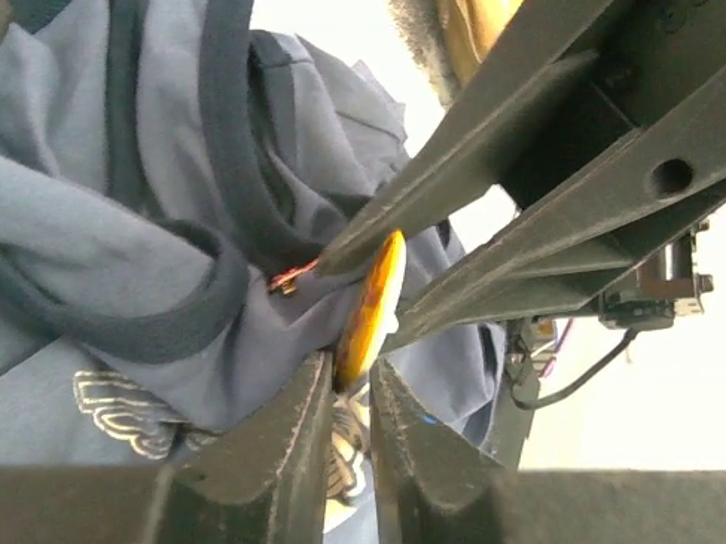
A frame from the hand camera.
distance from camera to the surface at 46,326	6.9 inches
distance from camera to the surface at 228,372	7.1 inches
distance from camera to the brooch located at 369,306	5.3 inches
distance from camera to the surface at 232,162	8.3 inches
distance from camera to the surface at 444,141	5.8 inches
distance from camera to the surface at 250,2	9.0 inches
